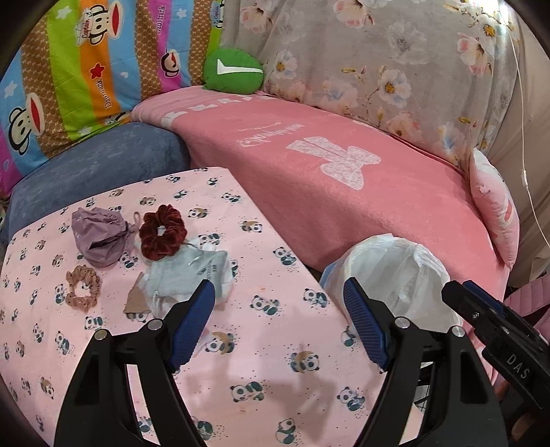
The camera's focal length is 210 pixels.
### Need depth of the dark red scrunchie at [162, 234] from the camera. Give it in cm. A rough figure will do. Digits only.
23

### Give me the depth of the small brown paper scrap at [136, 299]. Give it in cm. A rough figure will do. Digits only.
22

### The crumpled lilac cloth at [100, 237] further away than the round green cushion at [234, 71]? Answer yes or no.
no

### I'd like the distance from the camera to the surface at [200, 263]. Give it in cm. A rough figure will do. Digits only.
24

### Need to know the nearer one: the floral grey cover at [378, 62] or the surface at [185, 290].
surface at [185, 290]

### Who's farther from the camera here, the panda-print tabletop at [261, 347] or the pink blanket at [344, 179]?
pink blanket

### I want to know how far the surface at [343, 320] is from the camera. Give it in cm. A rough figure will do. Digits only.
25

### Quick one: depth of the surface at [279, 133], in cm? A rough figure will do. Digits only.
57

